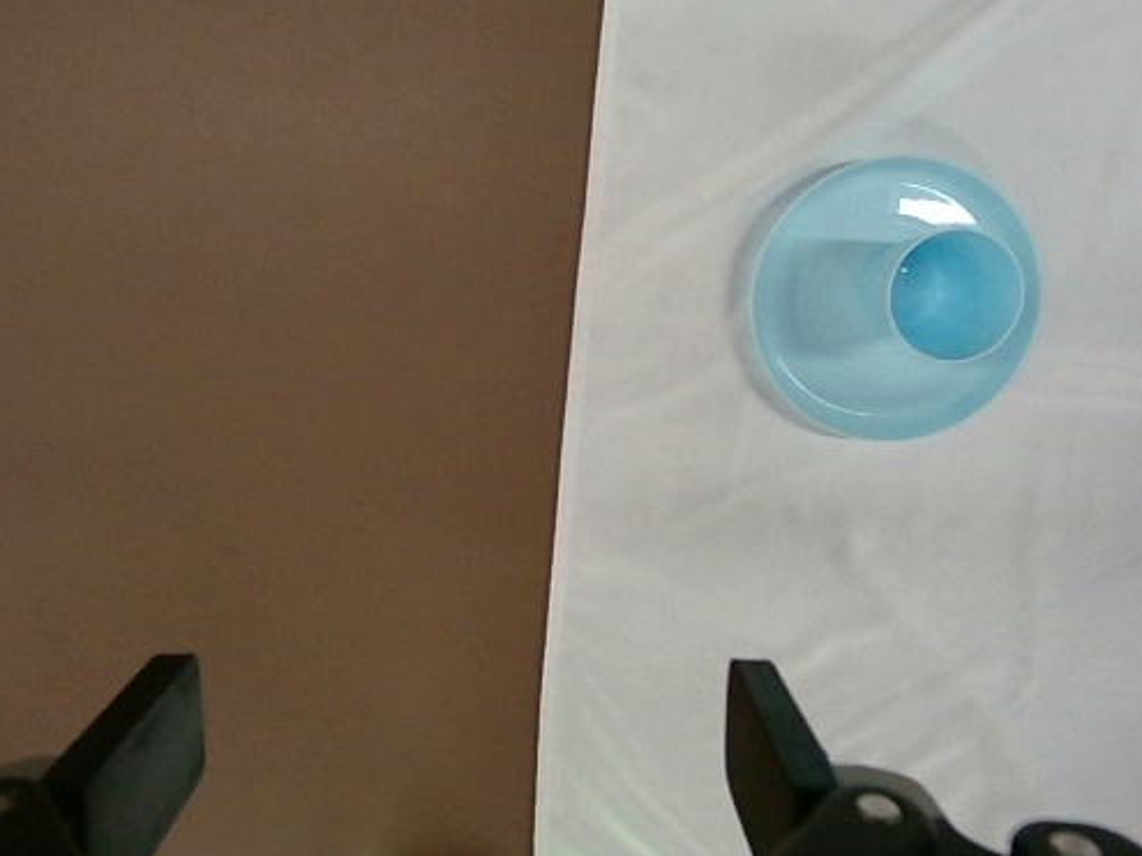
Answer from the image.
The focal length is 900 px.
Would the cup have to move leftward in the picture to reach its centre? yes
Does the cup fall inside the left half of the frame? no
